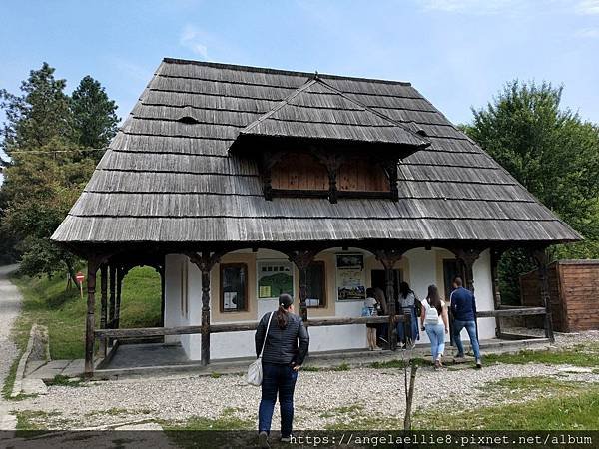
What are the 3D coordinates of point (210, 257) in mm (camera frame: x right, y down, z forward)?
(-1677, 628, 8797)

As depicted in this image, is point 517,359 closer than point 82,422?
No

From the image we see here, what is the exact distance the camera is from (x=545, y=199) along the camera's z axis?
17.2 metres

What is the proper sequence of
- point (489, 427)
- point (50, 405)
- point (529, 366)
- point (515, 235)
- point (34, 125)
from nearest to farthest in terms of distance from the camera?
point (489, 427), point (50, 405), point (529, 366), point (515, 235), point (34, 125)

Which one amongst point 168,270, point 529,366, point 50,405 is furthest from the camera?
point 168,270

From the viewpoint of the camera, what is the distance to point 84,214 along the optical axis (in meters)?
8.20

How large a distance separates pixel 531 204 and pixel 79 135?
35264 mm

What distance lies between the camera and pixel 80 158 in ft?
119

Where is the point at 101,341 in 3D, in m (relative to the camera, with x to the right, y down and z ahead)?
(-4.30, 2.55, 10.17)

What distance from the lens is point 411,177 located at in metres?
11.5

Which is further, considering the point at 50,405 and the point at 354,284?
the point at 354,284

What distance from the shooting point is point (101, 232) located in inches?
313

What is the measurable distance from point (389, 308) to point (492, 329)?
3.90 m

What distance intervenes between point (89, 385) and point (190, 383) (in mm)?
1622

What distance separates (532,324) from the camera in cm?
1405

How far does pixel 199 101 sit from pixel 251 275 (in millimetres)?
4761

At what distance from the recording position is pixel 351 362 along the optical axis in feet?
30.1

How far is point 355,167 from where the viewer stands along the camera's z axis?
10.9 m

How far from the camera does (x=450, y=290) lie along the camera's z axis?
11633 mm

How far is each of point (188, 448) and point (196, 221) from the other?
4868 millimetres

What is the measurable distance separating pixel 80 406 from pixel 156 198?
3.97 meters

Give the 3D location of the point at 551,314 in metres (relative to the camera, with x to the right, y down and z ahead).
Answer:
(6.42, 2.30, 11.95)

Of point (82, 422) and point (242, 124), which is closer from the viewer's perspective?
point (82, 422)
